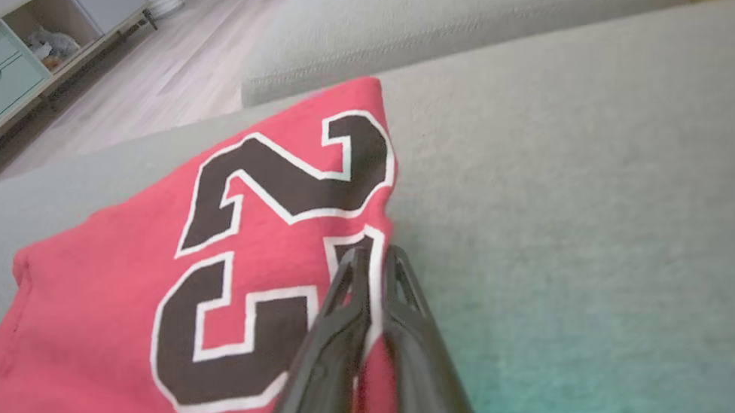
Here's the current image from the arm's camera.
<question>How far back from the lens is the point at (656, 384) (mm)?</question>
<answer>approx. 99 millimeters</answer>
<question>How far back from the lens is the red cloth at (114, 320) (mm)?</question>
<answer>approx. 131 millimeters</answer>
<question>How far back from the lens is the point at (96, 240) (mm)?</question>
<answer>approx. 170 millimeters</answer>
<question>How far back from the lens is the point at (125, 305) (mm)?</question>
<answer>approx. 132 millimeters</answer>
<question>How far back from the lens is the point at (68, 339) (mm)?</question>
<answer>approx. 140 millimeters</answer>
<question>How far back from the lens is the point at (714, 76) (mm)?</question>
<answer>approx. 177 millimeters</answer>
